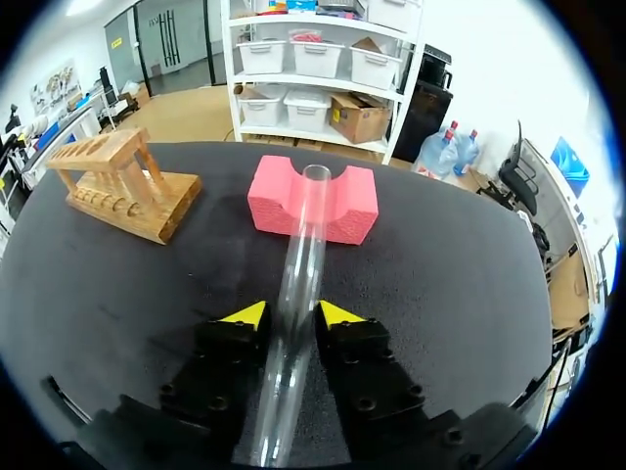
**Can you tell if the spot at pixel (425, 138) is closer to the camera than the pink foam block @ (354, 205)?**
No.

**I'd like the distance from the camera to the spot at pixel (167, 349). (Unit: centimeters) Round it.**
10 centimeters.

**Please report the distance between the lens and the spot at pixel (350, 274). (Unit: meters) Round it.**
0.14 meters.

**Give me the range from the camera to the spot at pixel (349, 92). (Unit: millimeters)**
1236 millimeters.

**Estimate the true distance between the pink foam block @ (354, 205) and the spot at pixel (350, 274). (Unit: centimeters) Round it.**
5 centimeters.

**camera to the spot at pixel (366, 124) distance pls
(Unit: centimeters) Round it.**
118 centimeters.

